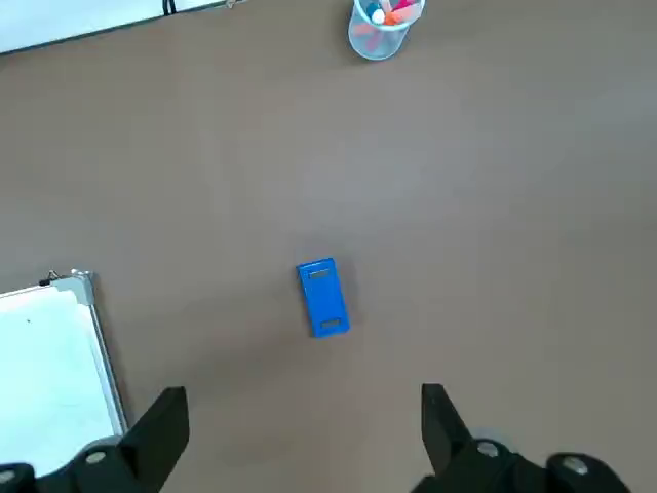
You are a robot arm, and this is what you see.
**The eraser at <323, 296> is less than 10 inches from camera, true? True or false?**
false

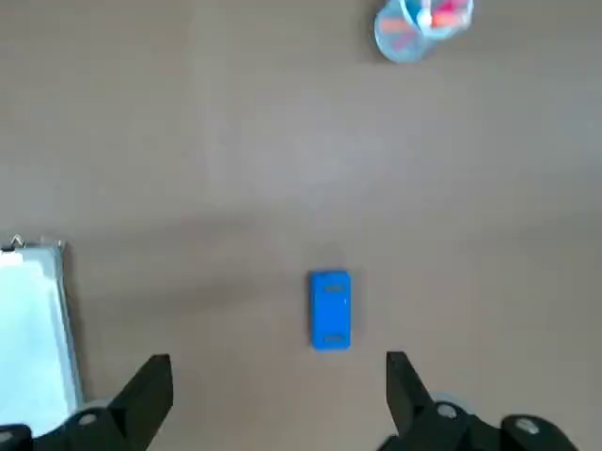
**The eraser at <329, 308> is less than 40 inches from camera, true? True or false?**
true

